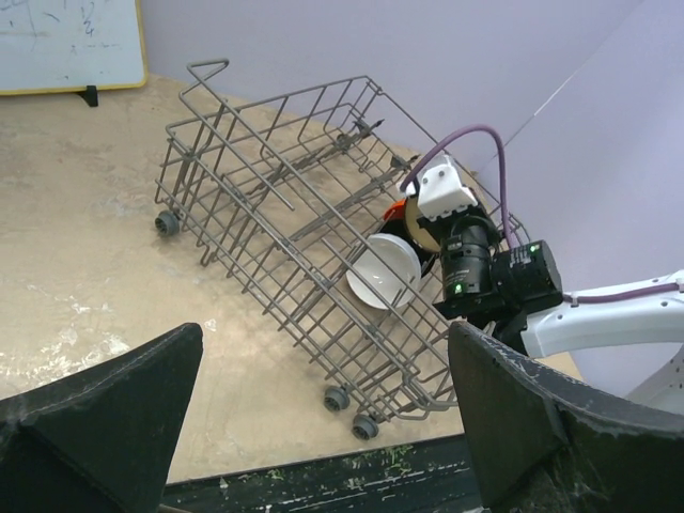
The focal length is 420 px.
From where this photo was taken, how far away is point (502, 263), in centimetres? Use a full sentence.
As far as I can tell, point (502, 263) is 43.3 cm from the camera.
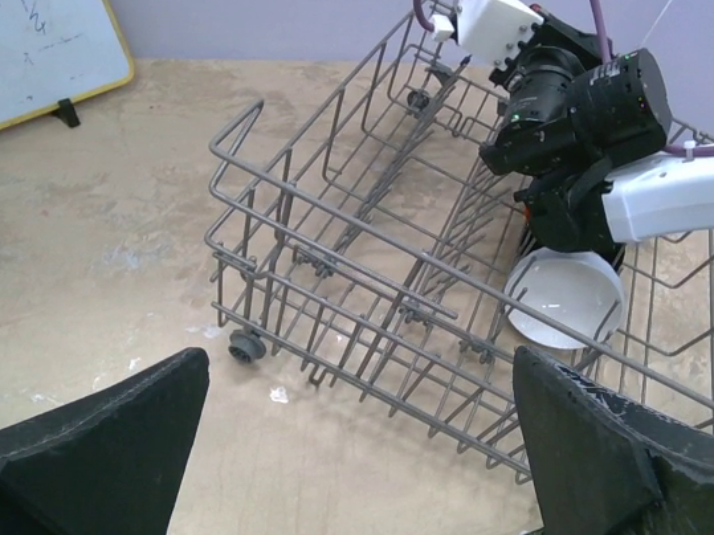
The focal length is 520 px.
From where this photo was taken, how far away is point (595, 445), in centimetres? Use a full sentence.
As far as I can tell, point (595, 445) is 8.8 cm from the camera.
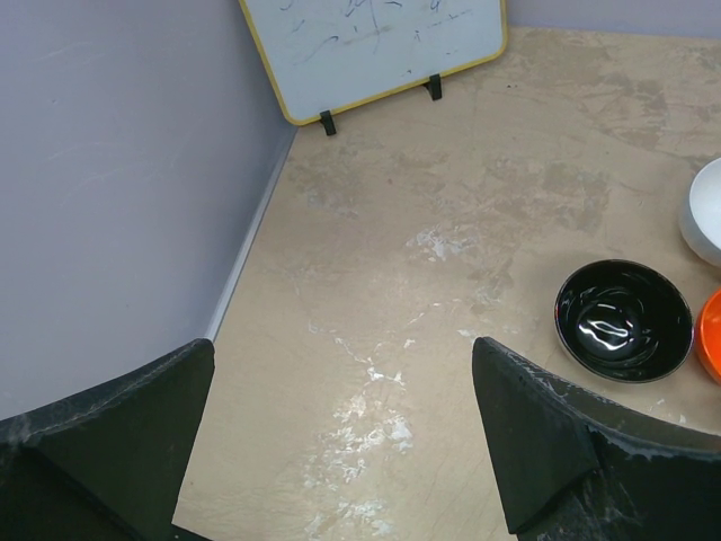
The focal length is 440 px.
From where this photo was taken, how far away is point (586, 72), in centimetres? Use a full sentence.
As far as I can tell, point (586, 72) is 55.1 cm from the camera.
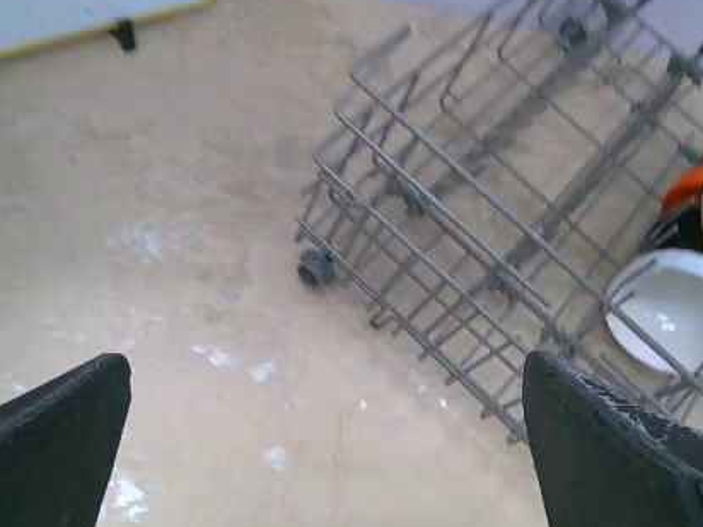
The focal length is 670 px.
From where this photo was taken, how far away is point (273, 321), in centimetres? Use a full sentence.
As far as I can tell, point (273, 321) is 56.6 cm from the camera.
